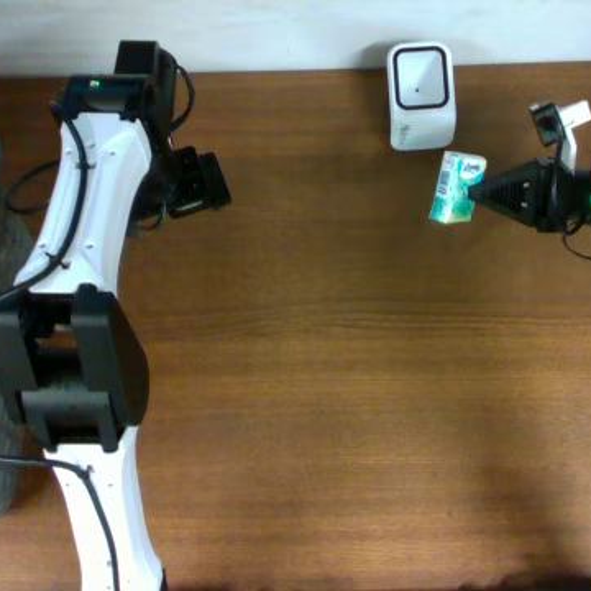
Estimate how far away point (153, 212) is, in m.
0.809
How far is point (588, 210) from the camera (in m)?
0.808
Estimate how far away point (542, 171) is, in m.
0.800
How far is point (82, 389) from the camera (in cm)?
55.7
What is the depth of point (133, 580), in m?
0.651
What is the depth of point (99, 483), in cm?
59.8
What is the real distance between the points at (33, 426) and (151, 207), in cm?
31.1
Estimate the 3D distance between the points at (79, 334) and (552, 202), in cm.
53.0
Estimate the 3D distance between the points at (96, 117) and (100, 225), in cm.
11.4
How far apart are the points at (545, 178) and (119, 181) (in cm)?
44.3
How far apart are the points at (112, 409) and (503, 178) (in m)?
0.480
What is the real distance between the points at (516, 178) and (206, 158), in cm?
35.0
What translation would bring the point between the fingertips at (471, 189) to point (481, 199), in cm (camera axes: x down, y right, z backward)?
1.1, 1.0, 0.3
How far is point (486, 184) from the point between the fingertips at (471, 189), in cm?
1.8
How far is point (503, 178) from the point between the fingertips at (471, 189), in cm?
3.7
